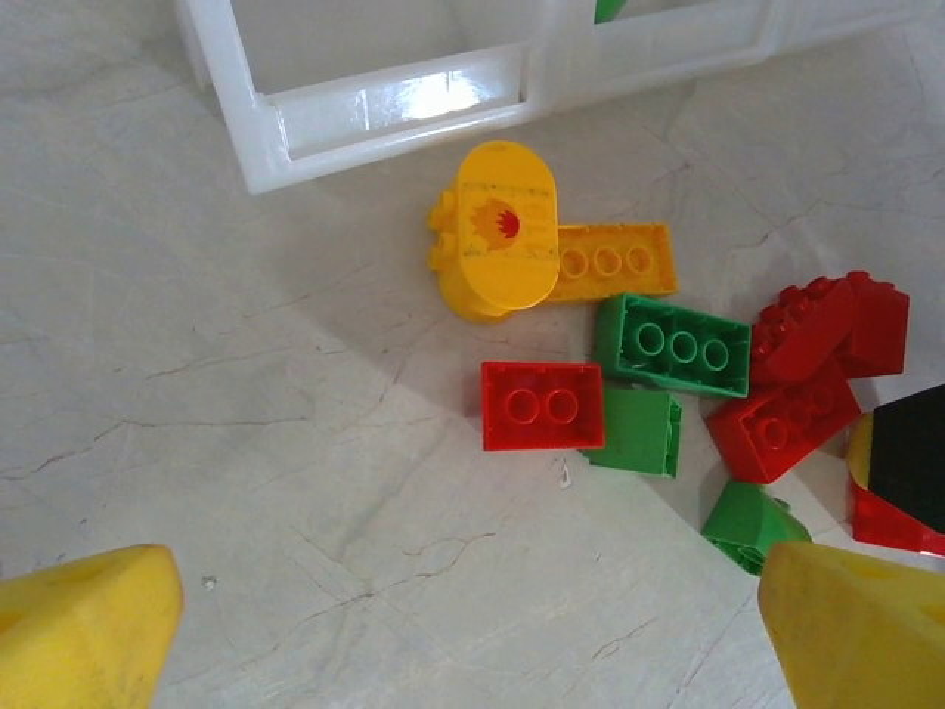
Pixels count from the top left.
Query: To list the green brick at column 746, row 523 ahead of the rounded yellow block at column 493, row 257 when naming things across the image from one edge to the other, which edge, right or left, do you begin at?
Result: right
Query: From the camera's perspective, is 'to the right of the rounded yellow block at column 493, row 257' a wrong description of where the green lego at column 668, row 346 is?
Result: no
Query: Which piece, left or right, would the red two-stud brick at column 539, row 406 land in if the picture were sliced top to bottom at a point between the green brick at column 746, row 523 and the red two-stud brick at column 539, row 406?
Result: left
